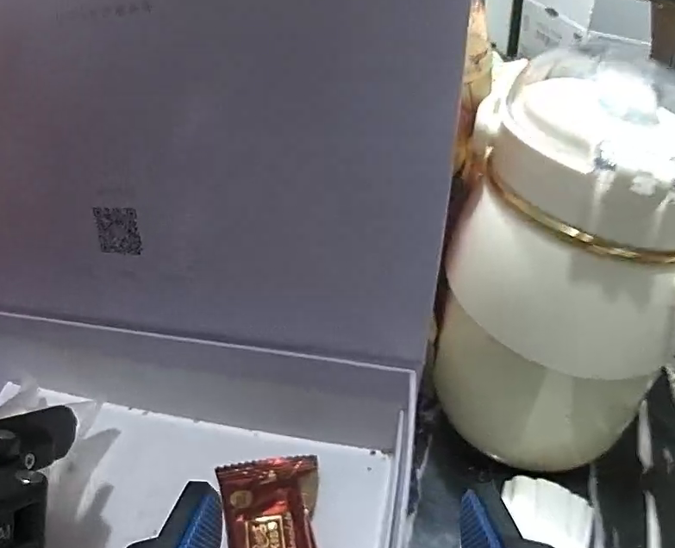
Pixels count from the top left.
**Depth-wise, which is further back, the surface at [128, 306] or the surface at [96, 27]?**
The surface at [128, 306].

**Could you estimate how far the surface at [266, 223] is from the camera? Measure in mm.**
169 mm.

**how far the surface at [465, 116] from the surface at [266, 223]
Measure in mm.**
73 mm.

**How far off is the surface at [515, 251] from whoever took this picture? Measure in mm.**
158 mm.

